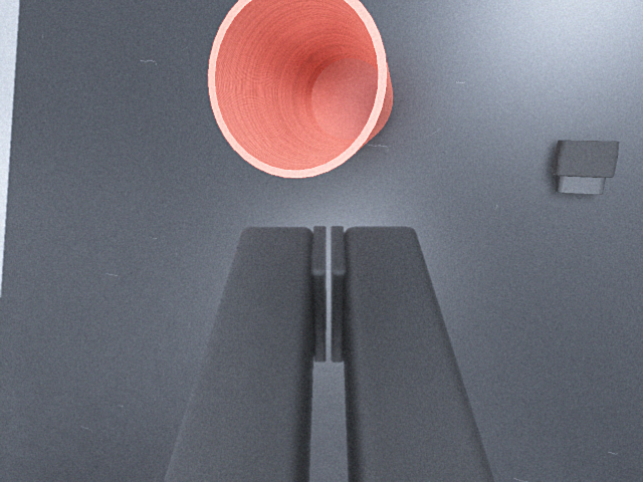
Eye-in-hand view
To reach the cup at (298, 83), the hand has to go left.
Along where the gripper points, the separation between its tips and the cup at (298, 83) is 0.17 meters.
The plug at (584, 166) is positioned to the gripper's right.
